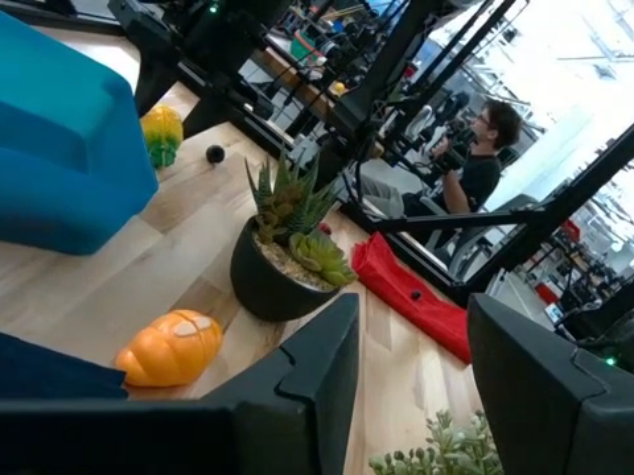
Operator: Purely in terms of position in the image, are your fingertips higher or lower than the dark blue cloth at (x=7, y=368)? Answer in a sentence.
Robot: In the image, the fingertips appear higher than the dark blue cloth at (x=7, y=368).
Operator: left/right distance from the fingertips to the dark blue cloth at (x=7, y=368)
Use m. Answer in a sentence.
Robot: Lining my fingers up with the dark blue cloth at (x=7, y=368) takes a sideways move of 0.190 metres to the left.
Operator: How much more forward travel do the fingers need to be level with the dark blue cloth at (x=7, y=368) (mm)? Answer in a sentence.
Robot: Projected onto the approach axis, the distance from the fingertips to the dark blue cloth at (x=7, y=368) comes to 73 millimetres.
